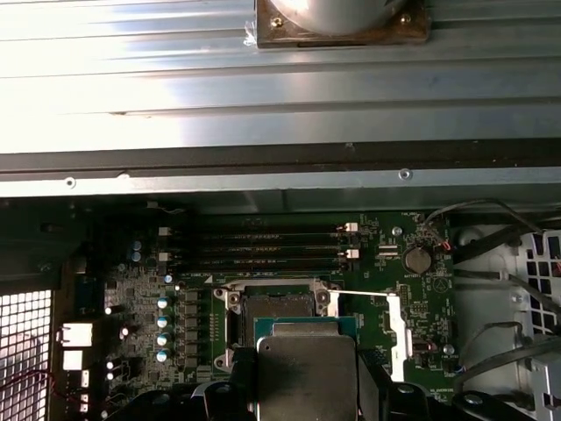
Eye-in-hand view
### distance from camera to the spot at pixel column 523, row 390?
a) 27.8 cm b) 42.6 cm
a)

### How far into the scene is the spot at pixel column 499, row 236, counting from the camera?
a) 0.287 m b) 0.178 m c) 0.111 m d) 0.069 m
a)

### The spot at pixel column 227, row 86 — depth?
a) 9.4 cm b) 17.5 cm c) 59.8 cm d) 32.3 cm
d)

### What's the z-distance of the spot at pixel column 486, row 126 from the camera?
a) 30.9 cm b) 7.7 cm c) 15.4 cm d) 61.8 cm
a)

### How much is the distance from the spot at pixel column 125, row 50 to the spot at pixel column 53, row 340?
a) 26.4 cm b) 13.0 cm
a)

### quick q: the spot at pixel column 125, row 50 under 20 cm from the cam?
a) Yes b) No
b)

